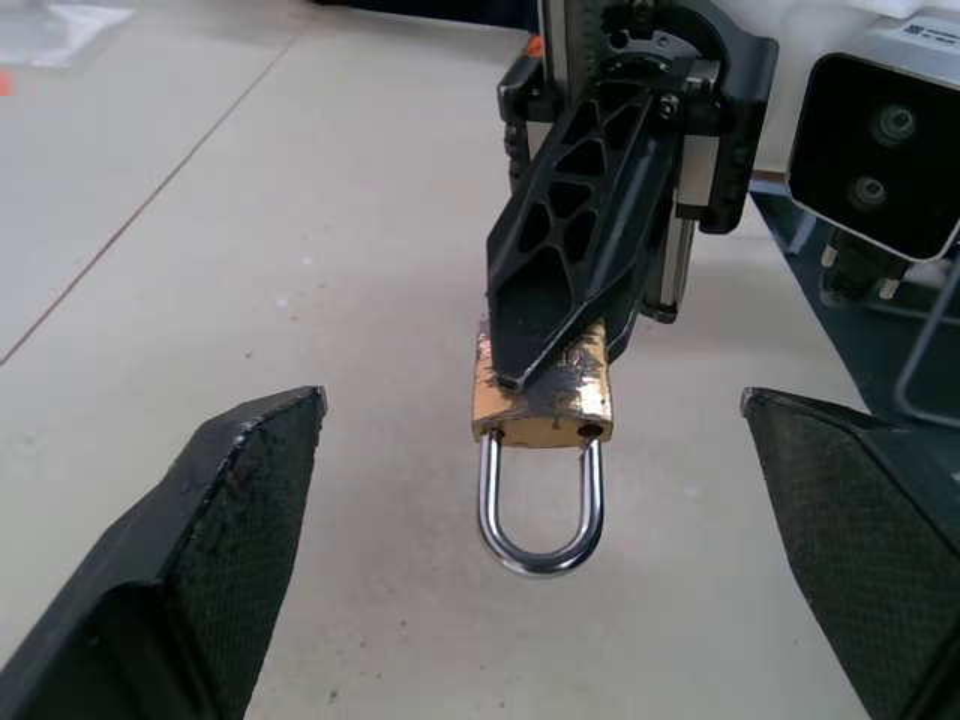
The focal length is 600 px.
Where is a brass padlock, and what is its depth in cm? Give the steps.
Pixel: (564, 408)
Opposite edges: (541, 372), (544, 575)
Size in pixels = sqrt((544 - 541)^2 + (575 - 372)^2) = 203 px
Physical size: about 3.3 cm
Distance from the camera = focal length * physical size / size in pixels = 600 * 3.3 / 203 = 9.8 cm
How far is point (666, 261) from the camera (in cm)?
15.7
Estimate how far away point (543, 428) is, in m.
0.100
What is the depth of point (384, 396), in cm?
24.8
